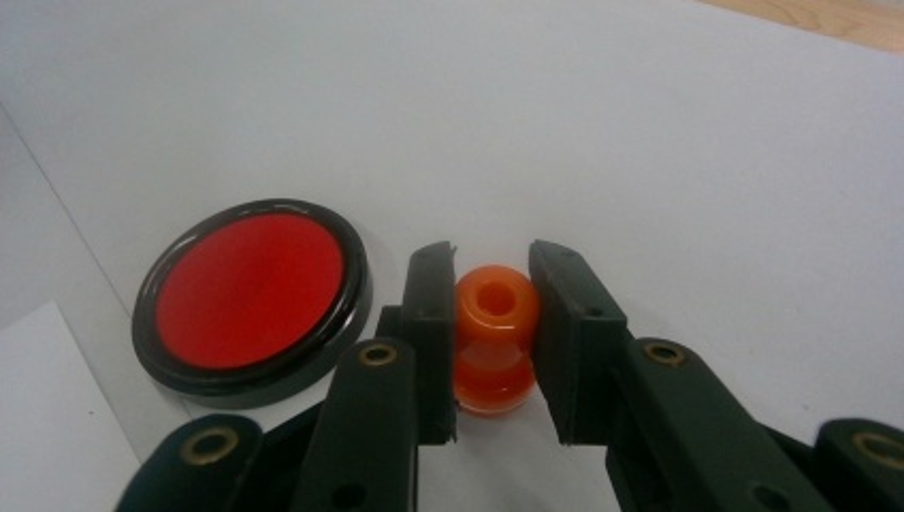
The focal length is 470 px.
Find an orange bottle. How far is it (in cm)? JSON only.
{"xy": [497, 301], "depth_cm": 9.5}
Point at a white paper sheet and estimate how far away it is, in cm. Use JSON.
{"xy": [67, 455], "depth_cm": 12.2}
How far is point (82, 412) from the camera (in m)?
0.13
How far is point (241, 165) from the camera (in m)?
0.19
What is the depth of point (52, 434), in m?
0.13
